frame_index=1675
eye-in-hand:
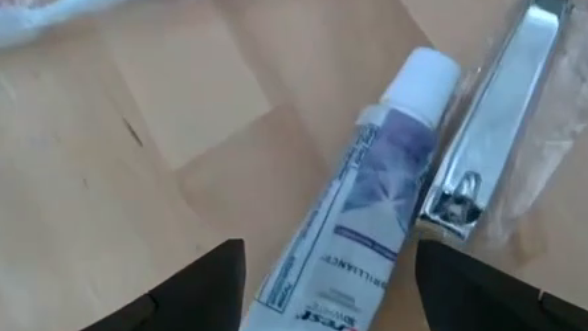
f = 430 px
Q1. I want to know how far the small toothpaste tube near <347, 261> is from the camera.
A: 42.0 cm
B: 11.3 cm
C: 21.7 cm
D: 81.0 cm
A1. B

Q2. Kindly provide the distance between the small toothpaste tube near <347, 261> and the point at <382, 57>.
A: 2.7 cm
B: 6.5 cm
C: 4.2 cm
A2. B

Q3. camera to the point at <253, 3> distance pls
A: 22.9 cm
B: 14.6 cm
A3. B

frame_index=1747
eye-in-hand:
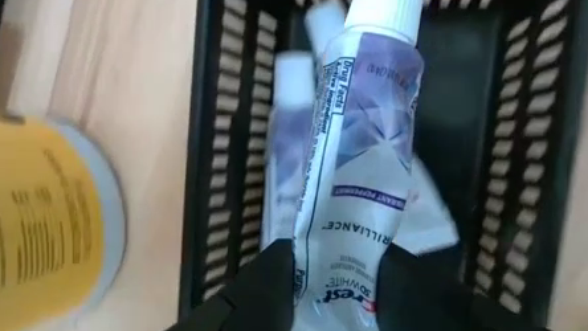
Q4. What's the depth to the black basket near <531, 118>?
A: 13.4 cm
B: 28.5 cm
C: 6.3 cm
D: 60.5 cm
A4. A

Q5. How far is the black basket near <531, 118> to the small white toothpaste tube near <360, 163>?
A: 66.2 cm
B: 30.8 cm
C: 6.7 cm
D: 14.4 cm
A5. C

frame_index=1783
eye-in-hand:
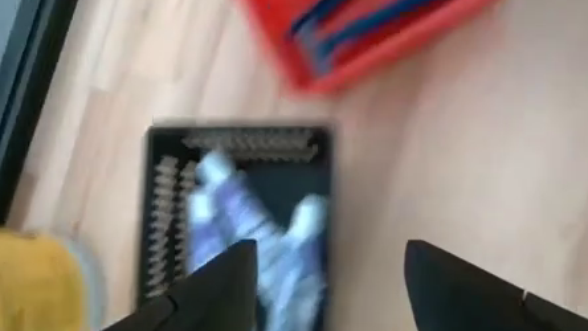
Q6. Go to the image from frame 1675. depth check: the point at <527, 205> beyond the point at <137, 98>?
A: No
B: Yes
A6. A

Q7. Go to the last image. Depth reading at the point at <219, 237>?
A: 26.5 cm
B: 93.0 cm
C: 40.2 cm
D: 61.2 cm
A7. A

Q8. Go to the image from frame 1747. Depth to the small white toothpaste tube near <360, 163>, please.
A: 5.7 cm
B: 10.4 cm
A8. B

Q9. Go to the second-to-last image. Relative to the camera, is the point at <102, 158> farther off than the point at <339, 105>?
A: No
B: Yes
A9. B

